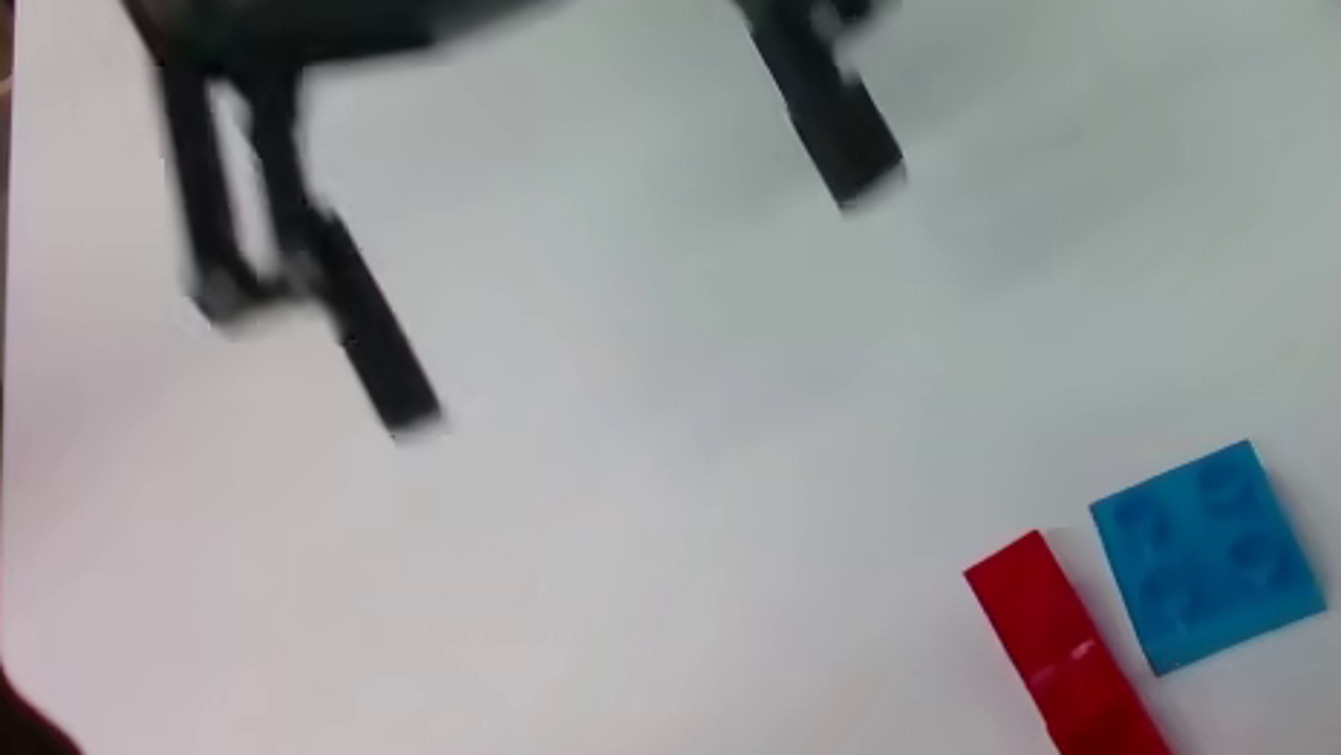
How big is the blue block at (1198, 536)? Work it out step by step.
True size ~ 3.2 cm
Edges: (1172, 470), (1241, 641)
Apparent size = sqrt((1241 - 1172)**2 + (641 - 470)**2) = 184 px
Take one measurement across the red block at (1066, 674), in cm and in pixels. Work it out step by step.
True size ~ 1.4 cm
Edges: (1033, 695), (1105, 652)
Apparent size = sqrt((1105 - 1033)**2 + (695 - 652)**2) = 84 px
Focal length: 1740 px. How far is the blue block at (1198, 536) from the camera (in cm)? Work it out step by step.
Distance = focal length * true size / apparent size = 1740 * 3.2 / 184 = 30.3 cm
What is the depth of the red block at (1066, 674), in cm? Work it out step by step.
Distance = focal length * true size / apparent size = 1740 * 1.4 / 84 = 29.0 cm
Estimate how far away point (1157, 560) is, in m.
0.304
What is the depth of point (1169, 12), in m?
0.410
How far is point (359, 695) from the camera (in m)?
0.355
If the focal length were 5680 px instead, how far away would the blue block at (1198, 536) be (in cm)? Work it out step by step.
Distance = focal length * true size / apparent size = 5680 * 3.2 / 184 = 98.8 cm
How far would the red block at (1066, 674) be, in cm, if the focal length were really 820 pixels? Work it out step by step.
Distance = focal length * true size / apparent size = 820 * 1.4 / 84 = 13.7 cm
